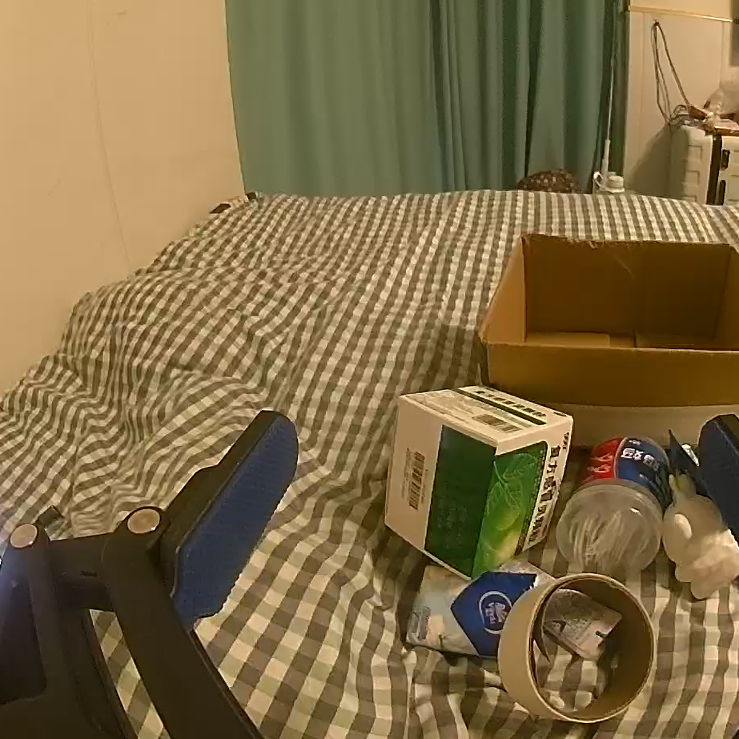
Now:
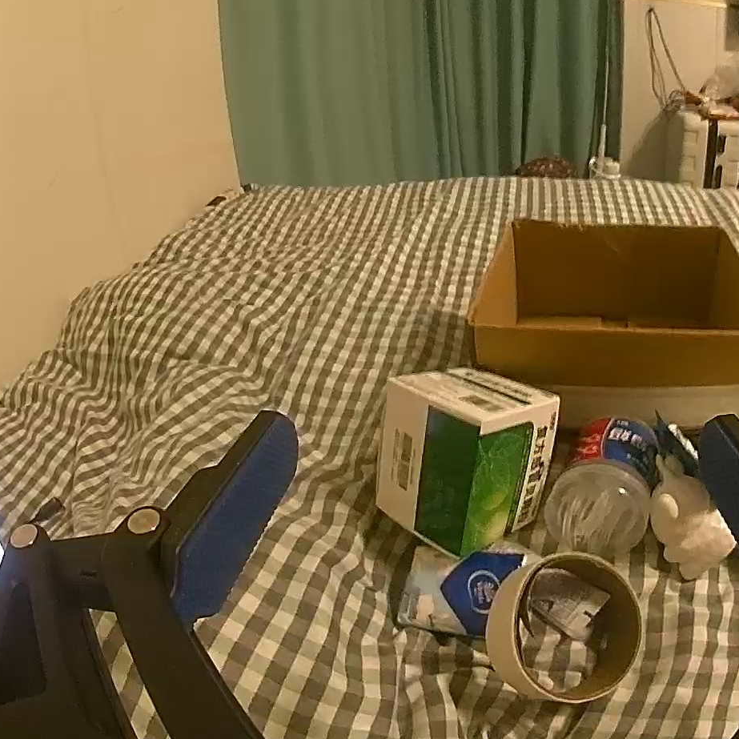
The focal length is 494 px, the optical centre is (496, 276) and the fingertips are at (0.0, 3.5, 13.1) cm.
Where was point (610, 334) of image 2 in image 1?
[621, 352]
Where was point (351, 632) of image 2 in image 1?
[361, 652]
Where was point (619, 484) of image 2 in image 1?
[631, 504]
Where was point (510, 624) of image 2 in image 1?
[525, 644]
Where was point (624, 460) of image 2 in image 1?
[636, 480]
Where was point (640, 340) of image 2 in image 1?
[651, 359]
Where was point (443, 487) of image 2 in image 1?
[456, 507]
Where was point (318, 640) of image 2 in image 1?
[328, 662]
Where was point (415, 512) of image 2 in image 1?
[425, 532]
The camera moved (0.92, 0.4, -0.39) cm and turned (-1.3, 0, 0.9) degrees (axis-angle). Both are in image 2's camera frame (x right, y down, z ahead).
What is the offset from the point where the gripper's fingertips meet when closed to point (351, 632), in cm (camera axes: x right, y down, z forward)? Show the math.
Same point in image 1: (361, 652)
Lens distortion: too large to triangulate
Depth by eye ≈ 20.2 cm
Right of the camera ≈ -7.6 cm
Down from the camera ≈ 18.8 cm
Offset = (right, down, depth) - fingertips = (-7.6, 18.8, 20.2) - (0.0, 3.5, 13.1) = (-7.6, 15.3, 7.1) cm
Is that point where the fingertips would close? no
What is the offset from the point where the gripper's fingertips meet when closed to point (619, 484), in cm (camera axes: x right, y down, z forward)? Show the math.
Same point in image 1: (631, 504)
Lens distortion: too large to triangulate
Depth by eye ≈ 26.8 cm
Right of the camera ≈ 7.3 cm
Down from the camera ≈ 12.4 cm
Offset = (right, down, depth) - fingertips = (7.3, 12.4, 26.8) - (0.0, 3.5, 13.1) = (7.3, 8.9, 13.7) cm
Is that point where the fingertips would close? no
